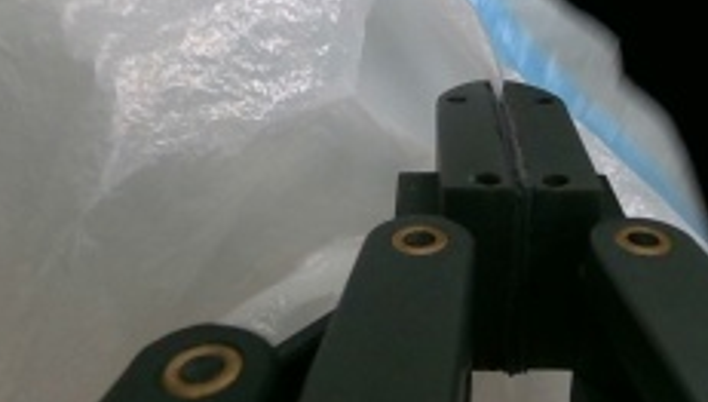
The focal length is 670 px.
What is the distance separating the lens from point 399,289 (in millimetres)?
68

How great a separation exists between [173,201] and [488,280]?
61mm

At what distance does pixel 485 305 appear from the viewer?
0.09 m

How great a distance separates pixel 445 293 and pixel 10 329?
3.92 inches

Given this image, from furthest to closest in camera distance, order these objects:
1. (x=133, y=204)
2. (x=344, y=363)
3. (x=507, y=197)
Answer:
(x=133, y=204) → (x=507, y=197) → (x=344, y=363)

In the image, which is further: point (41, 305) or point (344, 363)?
point (41, 305)

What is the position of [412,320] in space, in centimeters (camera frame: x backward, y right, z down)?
(-6.4, 0.6, 1.1)

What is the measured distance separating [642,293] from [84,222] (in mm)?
95

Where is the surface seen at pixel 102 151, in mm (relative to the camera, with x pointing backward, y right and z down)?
(-120, -42, -9)

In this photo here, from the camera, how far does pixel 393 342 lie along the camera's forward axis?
62mm

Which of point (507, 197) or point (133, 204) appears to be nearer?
point (507, 197)

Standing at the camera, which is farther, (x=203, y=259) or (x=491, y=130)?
(x=203, y=259)

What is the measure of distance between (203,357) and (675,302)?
45mm

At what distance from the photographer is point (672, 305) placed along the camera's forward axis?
0.06m

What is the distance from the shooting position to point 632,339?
2.42 inches

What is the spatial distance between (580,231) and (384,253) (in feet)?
0.09

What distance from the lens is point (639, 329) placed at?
60mm

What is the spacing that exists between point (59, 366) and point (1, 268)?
0.070 ft

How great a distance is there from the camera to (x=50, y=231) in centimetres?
12.8

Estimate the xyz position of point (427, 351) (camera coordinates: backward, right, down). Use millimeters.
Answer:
(-61, 7, 14)

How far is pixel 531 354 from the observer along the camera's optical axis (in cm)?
8.9

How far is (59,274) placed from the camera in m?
0.13

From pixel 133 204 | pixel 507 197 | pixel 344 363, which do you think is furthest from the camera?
pixel 133 204
